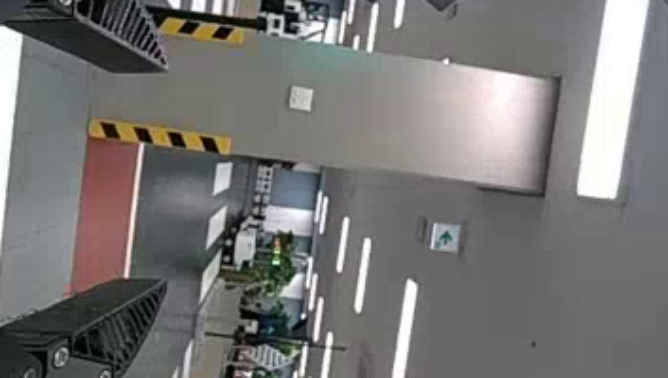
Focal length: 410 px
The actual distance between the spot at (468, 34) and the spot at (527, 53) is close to 3.7 ft.
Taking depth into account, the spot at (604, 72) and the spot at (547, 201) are 2.5 ft apart.
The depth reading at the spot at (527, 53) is 9.4 ft.
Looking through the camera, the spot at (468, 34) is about 12.7 ft away.
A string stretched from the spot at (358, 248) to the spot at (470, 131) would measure 18.0 ft.
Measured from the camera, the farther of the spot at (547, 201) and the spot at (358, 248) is the spot at (358, 248).
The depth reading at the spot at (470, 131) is 7.9 ft.
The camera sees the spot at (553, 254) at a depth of 7.7 ft.
